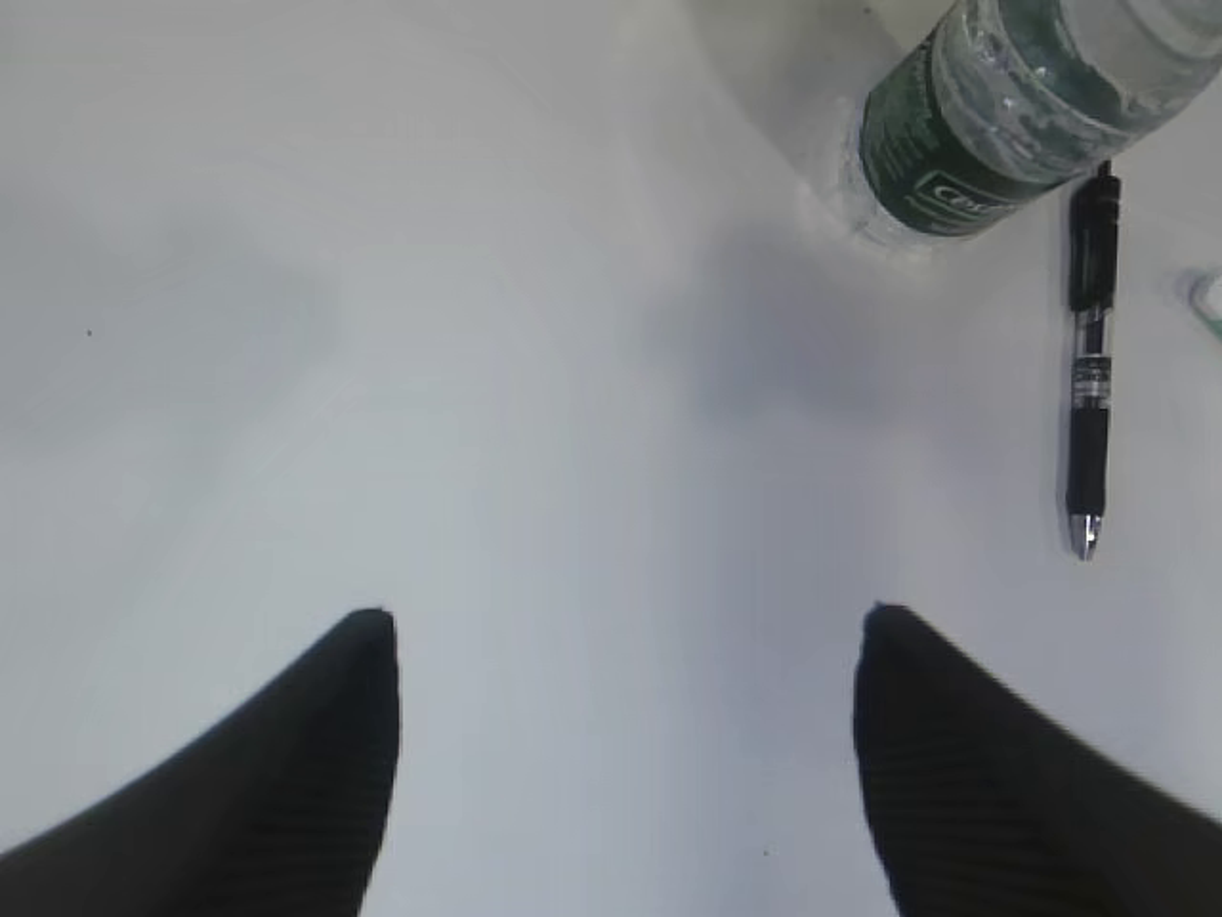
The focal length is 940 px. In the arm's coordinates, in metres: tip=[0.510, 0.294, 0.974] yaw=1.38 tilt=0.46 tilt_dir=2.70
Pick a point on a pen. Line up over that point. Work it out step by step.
Pen: at (1096, 201)
Spot straight below the gripper: (547, 565)
Error right in the image ≈ 0.195 m
Error up in the image ≈ 0.132 m
Image right, in the arm's axes = (cos(yaw), sin(yaw)) = (cos(1.38), sin(1.38)) = (0.190, 0.982)
Image up, in the arm's axes = (-sin(yaw), cos(yaw)) = (-0.982, 0.190)
Move = error right × image right + error up × image up = 0.195 × (0.190, 0.982) + 0.132 × (-0.982, 0.190) = (-0.093, 0.217) m
Goal = tip + move = (0.510, 0.294) + (-0.093, 0.217) = (0.417, 0.511) m
Distance to move = √((-0.093)² + 0.217²) = 0.236 m
Lined up to begin with (within 0.02 m)? 0.236 ≥ 0.02, so no
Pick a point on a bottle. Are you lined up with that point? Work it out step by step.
Bottle: at (1020, 94)
Spot straight below the gripper: (547, 565)
Error right in the image ≈ 0.110 m
Error up in the image ≈ 0.124 m
Image right, in the arm's axes = (cos(yaw), sin(yaw)) = (cos(1.38), sin(1.38)) = (0.190, 0.982)
Image up, in the arm's axes = (-sin(yaw), cos(yaw)) = (-0.982, 0.190)
Move = error right × image right + error up × image up = 0.110 × (0.190, 0.982) + 0.124 × (-0.982, 0.190) = (-0.101, 0.132) m
Goal = tip + move = (0.510, 0.294) + (-0.101, 0.132) = (0.409, 0.426) m
Distance to move = √((-0.101)² + 0.132²) = 0.166 m
Lined up (within 0.02 m)? 0.166 ≥ 0.02, so no
